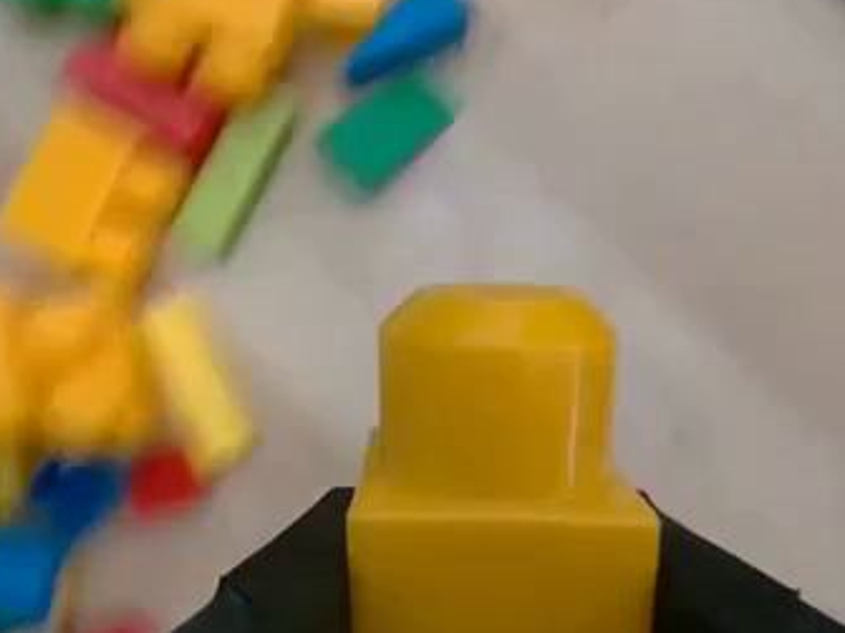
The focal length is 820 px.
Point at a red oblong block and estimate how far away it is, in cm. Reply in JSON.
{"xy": [180, 119], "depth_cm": 33.7}
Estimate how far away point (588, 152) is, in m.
0.362
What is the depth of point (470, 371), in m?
0.082
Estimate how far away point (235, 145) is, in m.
0.353
